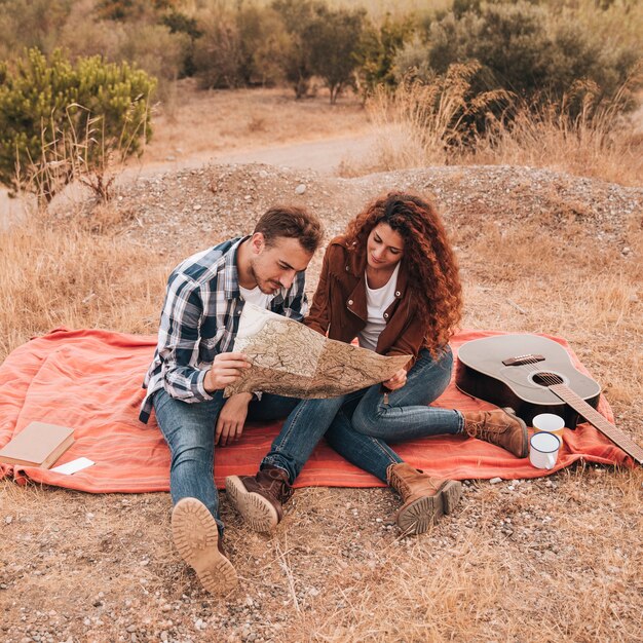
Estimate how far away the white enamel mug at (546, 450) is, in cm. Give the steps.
Endpoints: (544, 431), (544, 469)
Actual size ≈ 15.6 cm
Size in the image = 469 - 431 = 38 px
Focal length ≈ 670 px
Distance from the camera = focal length * actual size / size in the image = 670 * 15.6 / 38 = 275.1 cm
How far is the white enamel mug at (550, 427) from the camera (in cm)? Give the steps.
Endpoints: (532, 419), (564, 429)
Actual size ≈ 14.3 cm
Size in the image = sqrt((564 - 532)^2 + (429 - 419)^2) = 34 px
Distance from the camera = focal length * actual size / size in the image = 670 * 14.3 / 34 = 281.8 cm
